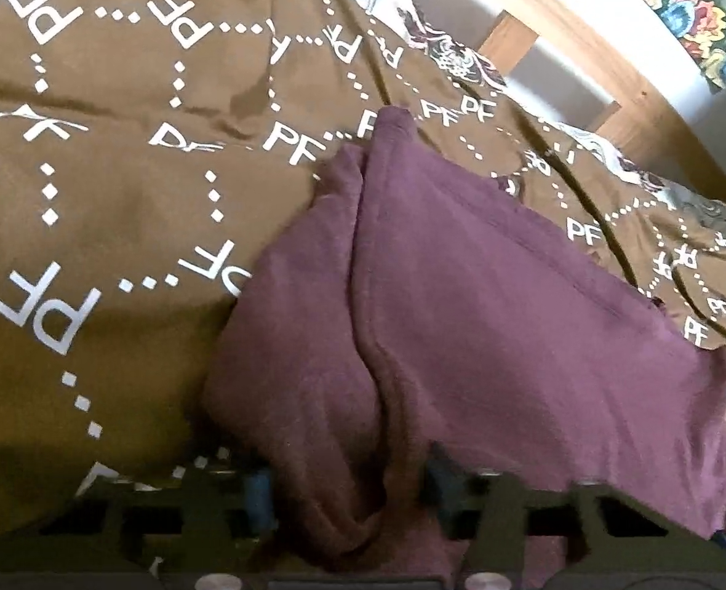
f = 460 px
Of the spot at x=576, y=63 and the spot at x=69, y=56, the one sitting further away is the spot at x=576, y=63.
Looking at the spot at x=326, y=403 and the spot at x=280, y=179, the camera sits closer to the spot at x=326, y=403.
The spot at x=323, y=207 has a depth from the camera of 210 millimeters.
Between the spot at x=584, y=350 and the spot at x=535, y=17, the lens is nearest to the spot at x=584, y=350.
